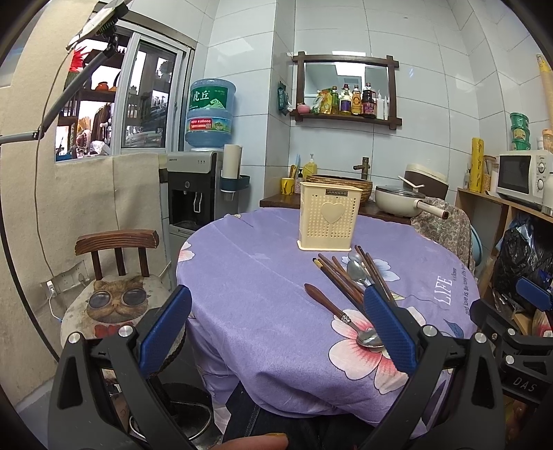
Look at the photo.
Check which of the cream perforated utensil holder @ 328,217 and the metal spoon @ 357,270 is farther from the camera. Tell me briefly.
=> I think the cream perforated utensil holder.
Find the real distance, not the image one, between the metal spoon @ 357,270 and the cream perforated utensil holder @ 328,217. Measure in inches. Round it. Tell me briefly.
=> Close to 6 in.
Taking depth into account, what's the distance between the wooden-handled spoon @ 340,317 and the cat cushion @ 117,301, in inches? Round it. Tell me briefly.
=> Just about 19 in.
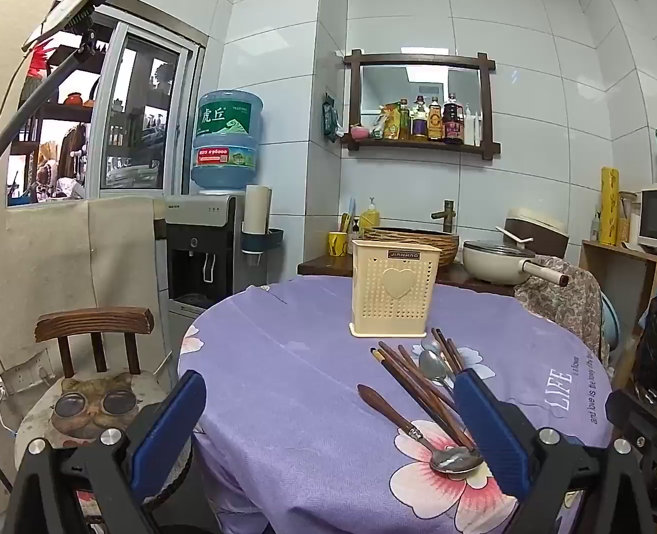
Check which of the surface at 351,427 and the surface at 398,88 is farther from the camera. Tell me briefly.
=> I think the surface at 398,88.
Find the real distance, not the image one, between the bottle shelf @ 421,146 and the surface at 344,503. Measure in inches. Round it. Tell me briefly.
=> Close to 56 in.
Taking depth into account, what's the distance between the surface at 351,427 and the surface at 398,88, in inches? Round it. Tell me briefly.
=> Just about 61 in.
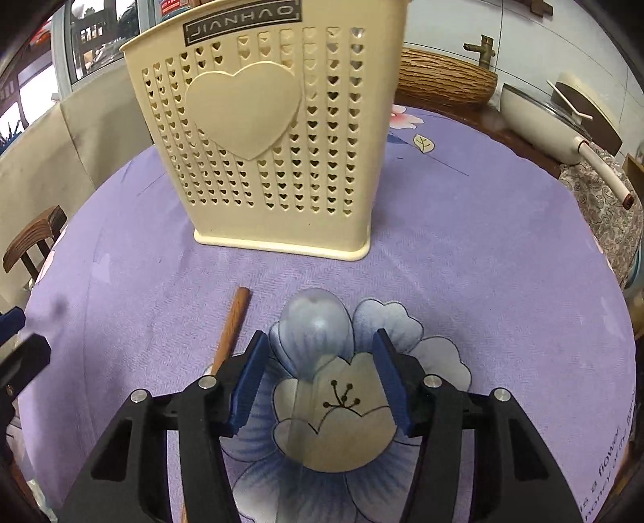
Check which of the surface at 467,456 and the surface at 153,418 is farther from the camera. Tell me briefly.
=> I think the surface at 467,456.
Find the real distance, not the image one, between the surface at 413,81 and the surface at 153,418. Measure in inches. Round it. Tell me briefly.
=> Close to 28 in.
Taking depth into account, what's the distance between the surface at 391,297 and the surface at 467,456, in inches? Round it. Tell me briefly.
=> Just about 4 in.
